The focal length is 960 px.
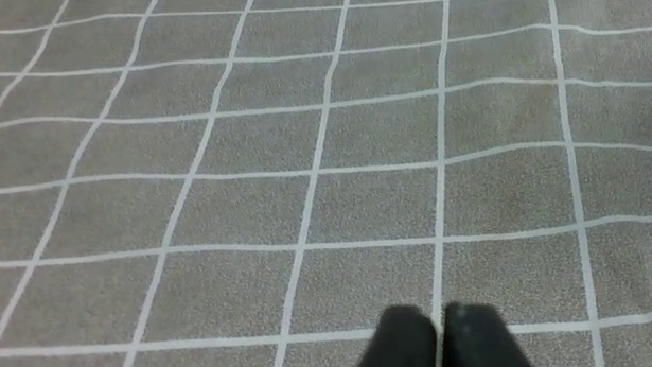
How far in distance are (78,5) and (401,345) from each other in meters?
0.42

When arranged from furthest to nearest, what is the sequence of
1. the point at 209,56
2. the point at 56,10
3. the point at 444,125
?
the point at 56,10 > the point at 209,56 > the point at 444,125

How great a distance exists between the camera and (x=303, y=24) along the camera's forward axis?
439mm

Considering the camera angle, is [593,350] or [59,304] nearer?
[593,350]

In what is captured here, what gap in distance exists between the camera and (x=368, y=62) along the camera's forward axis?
40.7 centimetres

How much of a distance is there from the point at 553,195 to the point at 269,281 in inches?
3.97

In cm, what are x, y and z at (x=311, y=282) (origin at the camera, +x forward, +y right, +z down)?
(31.8, -0.5, 3.2)

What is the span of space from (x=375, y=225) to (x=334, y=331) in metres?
0.05

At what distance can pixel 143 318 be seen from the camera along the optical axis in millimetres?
320

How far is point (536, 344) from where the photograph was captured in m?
0.28

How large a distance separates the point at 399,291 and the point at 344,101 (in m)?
0.11

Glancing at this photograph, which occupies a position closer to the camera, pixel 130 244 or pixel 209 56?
pixel 130 244

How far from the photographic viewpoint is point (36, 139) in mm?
405

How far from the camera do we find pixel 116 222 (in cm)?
35.8

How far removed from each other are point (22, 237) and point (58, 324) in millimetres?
51

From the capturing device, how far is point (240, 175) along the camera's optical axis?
36.6cm

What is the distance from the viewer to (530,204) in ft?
1.07

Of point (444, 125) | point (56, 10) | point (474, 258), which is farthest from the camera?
point (56, 10)

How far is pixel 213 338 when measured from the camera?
30.8cm

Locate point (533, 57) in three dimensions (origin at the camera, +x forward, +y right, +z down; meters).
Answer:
(0.386, 0.085, -0.052)

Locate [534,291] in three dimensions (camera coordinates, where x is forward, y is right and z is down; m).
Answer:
(0.296, 0.065, 0.034)

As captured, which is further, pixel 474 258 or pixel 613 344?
pixel 474 258

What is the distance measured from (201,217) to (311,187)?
0.04 m
